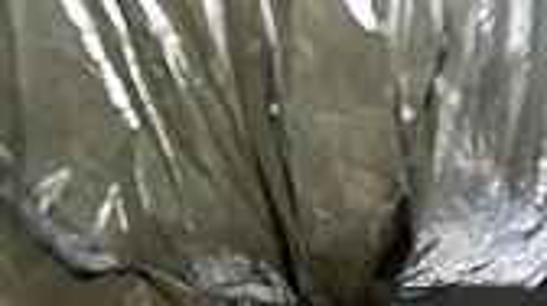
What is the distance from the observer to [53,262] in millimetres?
153

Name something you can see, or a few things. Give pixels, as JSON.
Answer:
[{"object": "trash bag", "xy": [343, 99]}]

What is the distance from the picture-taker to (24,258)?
5.84 inches

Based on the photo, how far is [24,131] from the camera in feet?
0.453

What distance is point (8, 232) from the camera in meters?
0.144

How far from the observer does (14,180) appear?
141mm

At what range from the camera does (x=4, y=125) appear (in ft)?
0.507

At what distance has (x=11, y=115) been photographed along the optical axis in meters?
0.136
